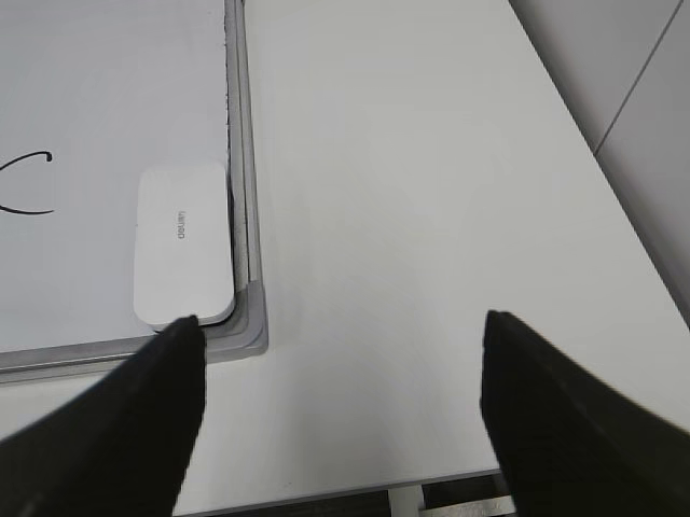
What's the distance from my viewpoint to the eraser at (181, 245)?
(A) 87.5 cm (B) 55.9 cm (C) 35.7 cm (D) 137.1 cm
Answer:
C
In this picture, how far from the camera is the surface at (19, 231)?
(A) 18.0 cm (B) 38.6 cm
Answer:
B
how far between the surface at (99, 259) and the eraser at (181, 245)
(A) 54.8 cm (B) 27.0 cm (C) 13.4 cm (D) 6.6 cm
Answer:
D
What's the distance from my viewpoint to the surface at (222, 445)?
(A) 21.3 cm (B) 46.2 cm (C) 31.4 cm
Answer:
C
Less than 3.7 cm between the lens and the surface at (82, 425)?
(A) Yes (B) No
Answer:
B
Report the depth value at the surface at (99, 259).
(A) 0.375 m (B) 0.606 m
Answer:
A
